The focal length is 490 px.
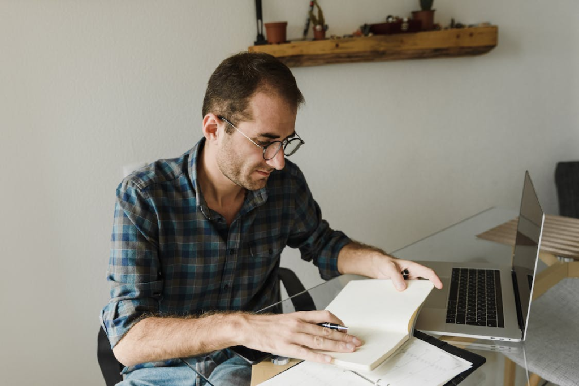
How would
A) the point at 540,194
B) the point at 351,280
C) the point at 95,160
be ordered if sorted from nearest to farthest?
the point at 351,280
the point at 95,160
the point at 540,194

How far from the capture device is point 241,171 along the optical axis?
52.0 inches

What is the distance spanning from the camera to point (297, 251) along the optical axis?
2.25 m

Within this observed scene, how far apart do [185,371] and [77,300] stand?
813mm

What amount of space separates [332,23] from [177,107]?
2.63ft

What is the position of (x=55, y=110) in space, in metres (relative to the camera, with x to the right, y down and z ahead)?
(-0.79, -0.28, 1.64)

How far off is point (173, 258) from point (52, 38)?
0.88 metres

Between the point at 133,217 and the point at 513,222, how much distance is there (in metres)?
1.46

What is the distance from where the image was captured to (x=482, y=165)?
2734mm

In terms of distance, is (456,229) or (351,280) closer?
(351,280)

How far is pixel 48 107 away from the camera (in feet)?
5.36

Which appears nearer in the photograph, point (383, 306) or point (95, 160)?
point (383, 306)

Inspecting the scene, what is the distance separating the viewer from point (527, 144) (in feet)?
9.29

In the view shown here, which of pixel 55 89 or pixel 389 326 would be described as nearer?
pixel 389 326

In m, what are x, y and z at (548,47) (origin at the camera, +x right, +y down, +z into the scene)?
(1.45, -0.82, 2.74)

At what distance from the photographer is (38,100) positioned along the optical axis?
1.61 m

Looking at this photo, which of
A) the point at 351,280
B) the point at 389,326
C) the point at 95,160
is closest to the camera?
the point at 389,326

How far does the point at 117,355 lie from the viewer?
1143 millimetres

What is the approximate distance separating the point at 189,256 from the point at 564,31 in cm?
257

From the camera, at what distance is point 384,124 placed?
2.39m

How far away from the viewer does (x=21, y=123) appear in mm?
1597

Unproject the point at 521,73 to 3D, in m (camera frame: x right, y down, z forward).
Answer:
(1.28, -0.66, 2.70)

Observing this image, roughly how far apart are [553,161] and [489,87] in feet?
2.32
